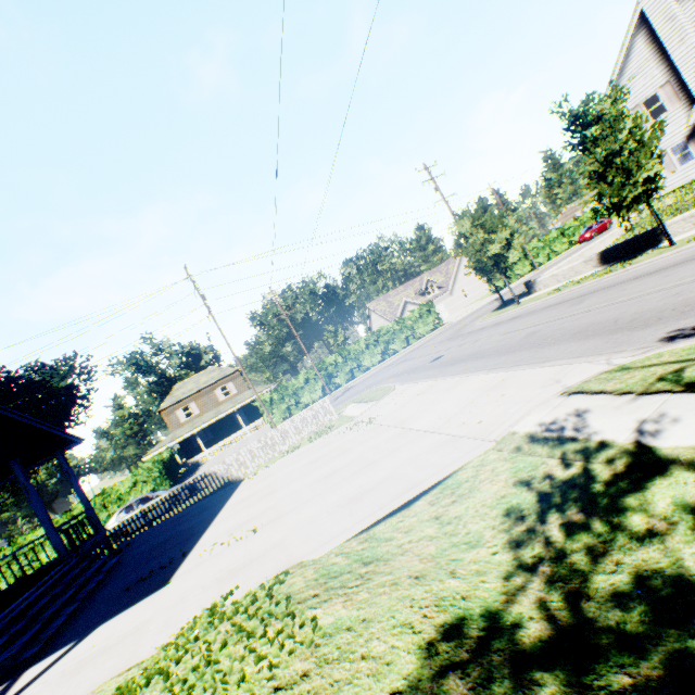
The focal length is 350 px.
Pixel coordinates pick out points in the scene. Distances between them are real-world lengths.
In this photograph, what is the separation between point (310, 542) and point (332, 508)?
3.48ft

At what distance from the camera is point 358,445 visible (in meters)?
11.0

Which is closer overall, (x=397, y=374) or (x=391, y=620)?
(x=391, y=620)

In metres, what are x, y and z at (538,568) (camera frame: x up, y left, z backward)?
(-2.26, -1.95, -3.55)

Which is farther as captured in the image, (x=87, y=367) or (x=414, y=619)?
(x=87, y=367)

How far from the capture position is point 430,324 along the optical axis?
3912 centimetres

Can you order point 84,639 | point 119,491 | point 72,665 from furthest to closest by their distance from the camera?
point 119,491, point 84,639, point 72,665

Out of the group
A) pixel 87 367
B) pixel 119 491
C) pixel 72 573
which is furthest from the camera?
pixel 87 367

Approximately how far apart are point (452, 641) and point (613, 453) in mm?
3185

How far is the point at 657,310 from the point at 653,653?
8718mm

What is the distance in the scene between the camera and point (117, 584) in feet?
27.9

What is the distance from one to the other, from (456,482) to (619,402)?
2.84 meters

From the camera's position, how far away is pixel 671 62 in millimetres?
20797

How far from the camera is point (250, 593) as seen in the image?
520cm

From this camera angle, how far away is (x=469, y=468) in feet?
20.4

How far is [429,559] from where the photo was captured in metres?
4.26

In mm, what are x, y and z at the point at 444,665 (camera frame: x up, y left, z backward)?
(-2383, -729, -2607)

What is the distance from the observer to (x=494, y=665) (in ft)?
8.20

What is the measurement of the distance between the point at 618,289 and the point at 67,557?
20.1m

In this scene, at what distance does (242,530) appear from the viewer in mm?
8203

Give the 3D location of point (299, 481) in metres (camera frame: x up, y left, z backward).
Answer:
(-3.91, 1.41, -10.12)

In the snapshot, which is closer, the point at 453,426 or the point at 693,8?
the point at 453,426

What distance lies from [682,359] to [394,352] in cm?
3253
